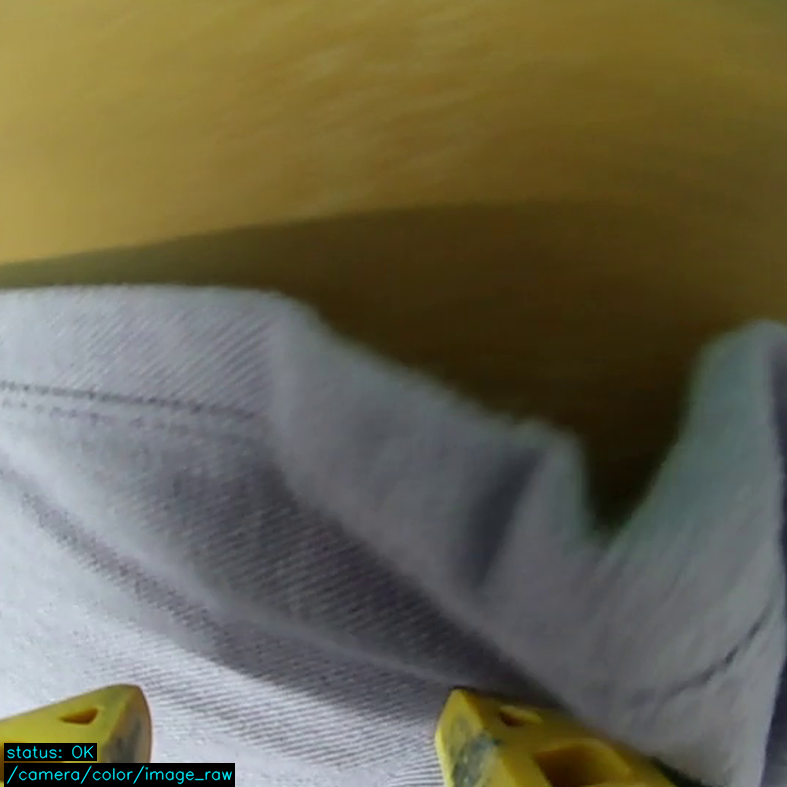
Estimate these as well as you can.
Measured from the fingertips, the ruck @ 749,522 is 69 millimeters away.
